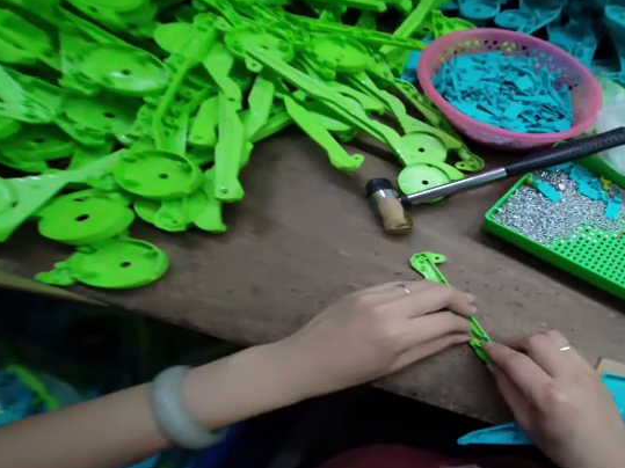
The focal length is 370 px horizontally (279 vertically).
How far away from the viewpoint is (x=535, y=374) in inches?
7.79

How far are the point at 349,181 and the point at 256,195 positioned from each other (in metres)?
0.072

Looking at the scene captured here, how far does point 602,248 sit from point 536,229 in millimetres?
72

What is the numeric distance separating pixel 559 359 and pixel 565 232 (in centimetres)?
16.3

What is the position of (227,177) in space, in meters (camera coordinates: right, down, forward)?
(-0.052, -0.053, 0.347)

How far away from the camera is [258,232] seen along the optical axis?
0.366 meters

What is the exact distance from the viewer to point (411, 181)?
342 millimetres

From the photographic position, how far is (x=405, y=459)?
31.5cm

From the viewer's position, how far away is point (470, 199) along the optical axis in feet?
1.131

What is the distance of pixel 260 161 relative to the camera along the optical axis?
1.312 feet

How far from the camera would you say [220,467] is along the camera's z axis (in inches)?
21.78

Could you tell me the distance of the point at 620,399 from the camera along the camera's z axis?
21.3cm

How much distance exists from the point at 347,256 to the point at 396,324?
11.4cm

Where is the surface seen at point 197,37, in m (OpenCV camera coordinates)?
(-0.071, -0.196, 0.392)

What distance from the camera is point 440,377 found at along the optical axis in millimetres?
275

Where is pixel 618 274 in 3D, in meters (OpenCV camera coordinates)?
(0.253, 0.044, 0.266)
